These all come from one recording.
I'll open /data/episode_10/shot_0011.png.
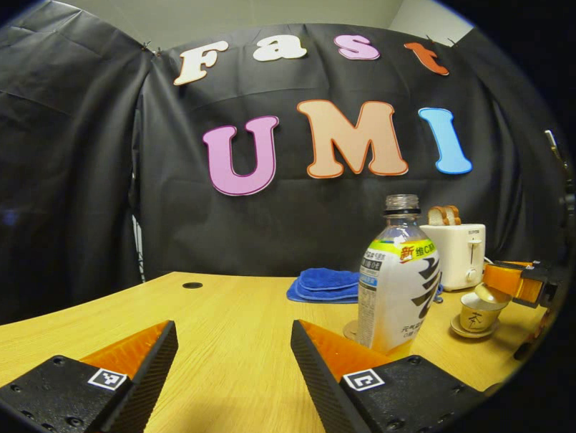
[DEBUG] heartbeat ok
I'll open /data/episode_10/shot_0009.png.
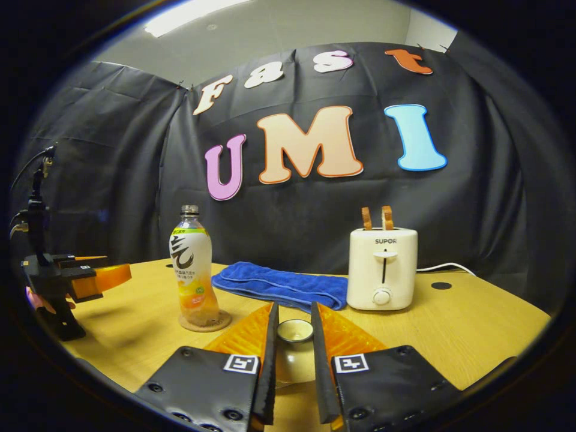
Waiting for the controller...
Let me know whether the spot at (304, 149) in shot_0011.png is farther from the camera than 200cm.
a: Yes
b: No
b
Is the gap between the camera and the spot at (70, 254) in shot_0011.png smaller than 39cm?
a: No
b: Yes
a
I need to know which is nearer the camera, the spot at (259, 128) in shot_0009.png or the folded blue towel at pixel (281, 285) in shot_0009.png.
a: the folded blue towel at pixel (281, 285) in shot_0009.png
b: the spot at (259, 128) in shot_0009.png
a
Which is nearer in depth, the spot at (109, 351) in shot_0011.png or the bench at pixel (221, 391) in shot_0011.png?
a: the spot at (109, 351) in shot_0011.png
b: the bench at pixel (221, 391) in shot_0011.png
a
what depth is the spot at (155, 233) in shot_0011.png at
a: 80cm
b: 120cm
a
